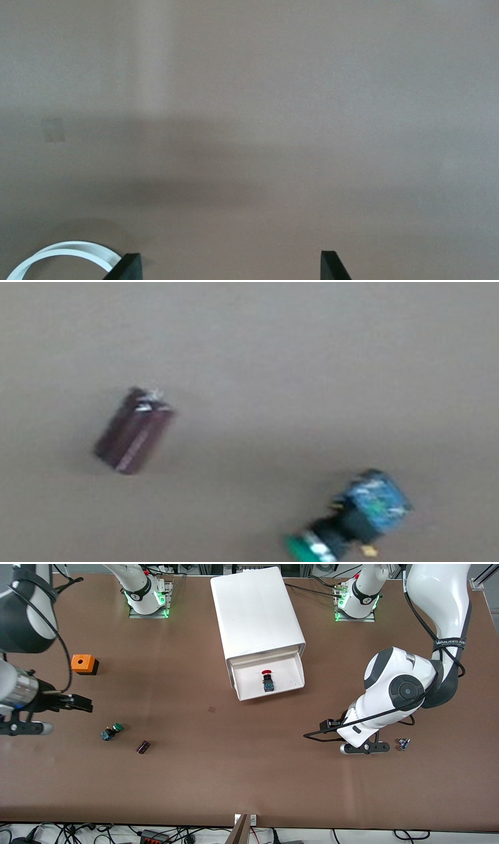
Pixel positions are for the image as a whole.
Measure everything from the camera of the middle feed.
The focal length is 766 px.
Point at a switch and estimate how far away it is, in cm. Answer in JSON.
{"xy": [344, 527], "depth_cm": 49.6}
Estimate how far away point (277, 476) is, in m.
0.510
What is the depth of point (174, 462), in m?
0.508
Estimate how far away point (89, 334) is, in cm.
49.2
